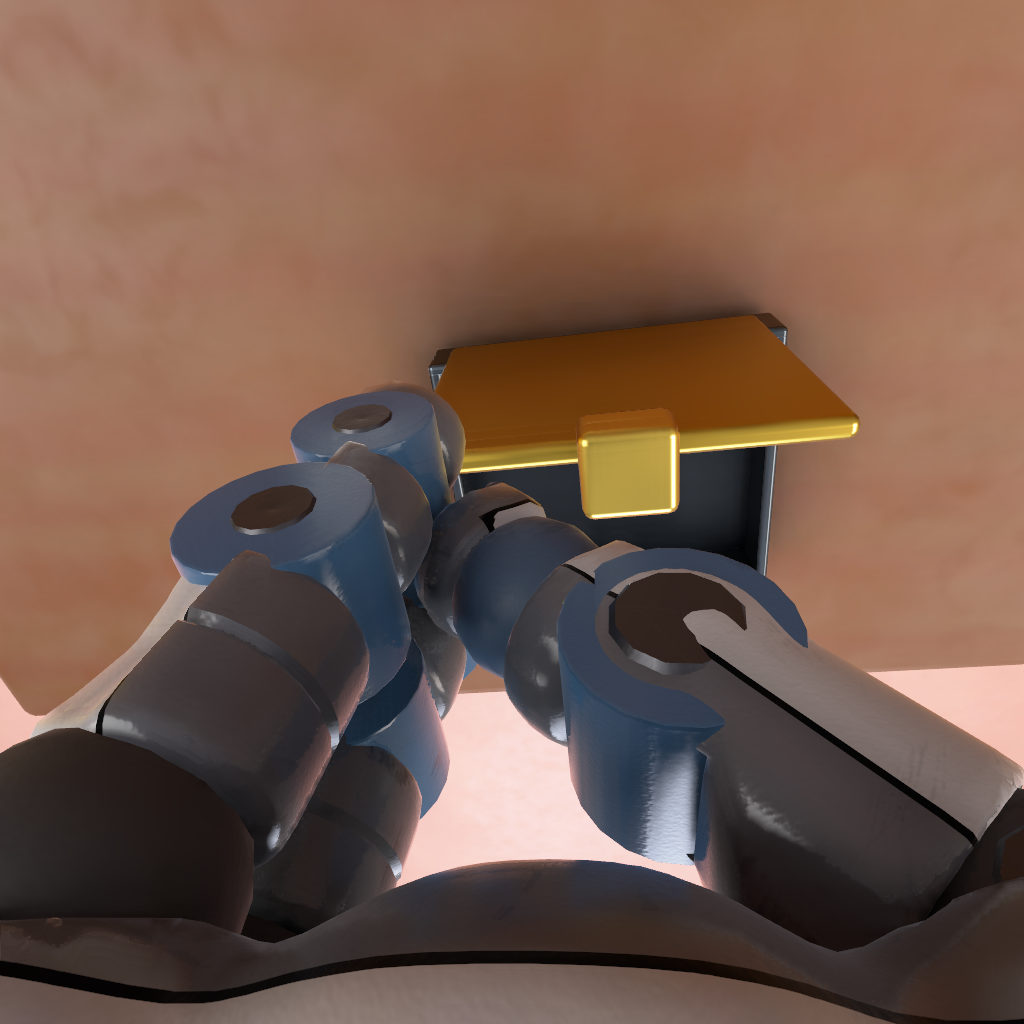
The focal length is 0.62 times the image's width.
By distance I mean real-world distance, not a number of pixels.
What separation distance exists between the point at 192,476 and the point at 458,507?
0.256 meters

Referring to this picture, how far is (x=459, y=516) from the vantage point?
9.4cm

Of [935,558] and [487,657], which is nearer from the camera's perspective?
[487,657]

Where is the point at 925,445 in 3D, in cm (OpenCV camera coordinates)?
(17.8, -2.9, 28.0)

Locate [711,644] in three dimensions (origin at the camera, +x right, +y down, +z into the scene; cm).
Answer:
(2.0, 1.3, 6.6)

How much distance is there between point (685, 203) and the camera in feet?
0.776

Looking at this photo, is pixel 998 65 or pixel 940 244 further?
pixel 940 244

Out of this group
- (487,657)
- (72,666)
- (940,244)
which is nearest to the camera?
(487,657)

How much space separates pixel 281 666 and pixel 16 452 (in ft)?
1.071

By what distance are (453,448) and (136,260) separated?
0.225 metres

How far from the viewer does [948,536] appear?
0.303 meters

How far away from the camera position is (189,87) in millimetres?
226

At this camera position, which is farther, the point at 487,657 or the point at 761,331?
the point at 761,331

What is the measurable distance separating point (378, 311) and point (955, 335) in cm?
22.8

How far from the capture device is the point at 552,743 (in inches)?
62.09

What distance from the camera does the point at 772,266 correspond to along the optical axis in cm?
24.6

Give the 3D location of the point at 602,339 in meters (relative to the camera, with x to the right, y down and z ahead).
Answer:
(0.033, -0.064, 0.241)

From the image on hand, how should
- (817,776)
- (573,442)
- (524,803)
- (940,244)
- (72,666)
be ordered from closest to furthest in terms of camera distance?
(817,776), (573,442), (940,244), (72,666), (524,803)

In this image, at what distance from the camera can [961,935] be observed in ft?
0.132

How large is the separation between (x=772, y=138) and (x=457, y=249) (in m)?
0.117

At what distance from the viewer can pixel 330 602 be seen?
0.068 meters

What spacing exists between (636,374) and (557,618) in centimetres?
14.5

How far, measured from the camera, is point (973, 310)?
250 millimetres
